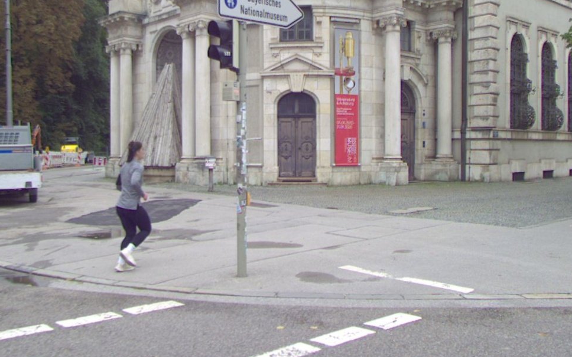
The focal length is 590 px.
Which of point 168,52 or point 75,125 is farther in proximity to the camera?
point 75,125

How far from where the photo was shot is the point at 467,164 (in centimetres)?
2434

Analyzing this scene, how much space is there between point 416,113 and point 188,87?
946cm

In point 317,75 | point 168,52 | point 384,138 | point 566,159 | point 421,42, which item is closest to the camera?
point 317,75

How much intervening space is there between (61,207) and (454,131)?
53.1ft

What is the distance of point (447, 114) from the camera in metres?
24.3

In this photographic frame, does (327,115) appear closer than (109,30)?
Yes

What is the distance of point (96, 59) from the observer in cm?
6279

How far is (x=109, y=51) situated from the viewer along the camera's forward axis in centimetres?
2644

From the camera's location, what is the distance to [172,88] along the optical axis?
943 inches

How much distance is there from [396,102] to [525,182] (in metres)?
6.67

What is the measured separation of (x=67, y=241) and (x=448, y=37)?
18717 millimetres

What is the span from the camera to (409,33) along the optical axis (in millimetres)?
24288

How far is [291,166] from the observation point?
70.8 ft

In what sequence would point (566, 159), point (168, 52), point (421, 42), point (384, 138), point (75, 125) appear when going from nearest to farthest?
1. point (384, 138)
2. point (421, 42)
3. point (168, 52)
4. point (566, 159)
5. point (75, 125)

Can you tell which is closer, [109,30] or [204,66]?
[204,66]

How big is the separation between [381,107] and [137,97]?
11.2 meters

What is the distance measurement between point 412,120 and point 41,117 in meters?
45.2

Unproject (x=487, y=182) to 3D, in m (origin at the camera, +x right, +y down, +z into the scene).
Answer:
(7.72, 0.13, 23.37)

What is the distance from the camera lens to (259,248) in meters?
9.28

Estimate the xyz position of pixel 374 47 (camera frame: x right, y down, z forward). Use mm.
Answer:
(3285, -4726, 22111)

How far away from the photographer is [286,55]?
20984 mm

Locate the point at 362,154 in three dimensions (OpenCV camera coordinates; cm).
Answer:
(280, -86, 2201)
